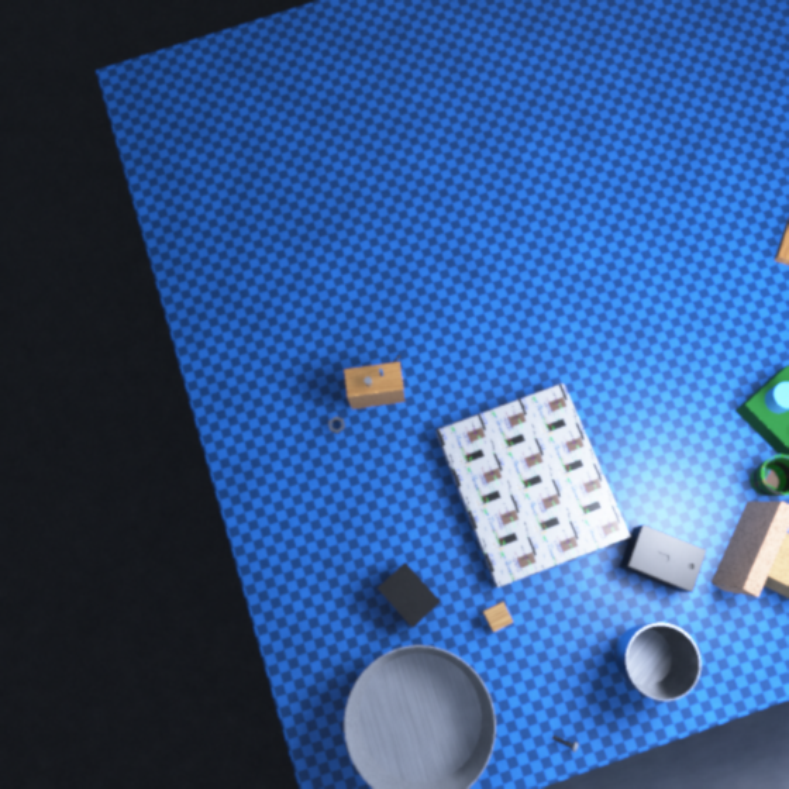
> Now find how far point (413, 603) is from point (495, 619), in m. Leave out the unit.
0.099
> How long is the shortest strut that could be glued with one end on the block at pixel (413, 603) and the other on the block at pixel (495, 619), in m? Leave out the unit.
0.052
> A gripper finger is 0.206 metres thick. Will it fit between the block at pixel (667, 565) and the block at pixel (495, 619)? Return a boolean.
False
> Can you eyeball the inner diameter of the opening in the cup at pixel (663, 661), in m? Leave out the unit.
0.078
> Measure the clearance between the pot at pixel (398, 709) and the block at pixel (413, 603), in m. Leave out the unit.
0.020
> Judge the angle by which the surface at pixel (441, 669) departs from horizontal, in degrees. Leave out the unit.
0
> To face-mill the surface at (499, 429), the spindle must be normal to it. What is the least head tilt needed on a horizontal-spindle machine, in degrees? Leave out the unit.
90
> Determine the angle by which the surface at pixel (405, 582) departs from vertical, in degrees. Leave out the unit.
90
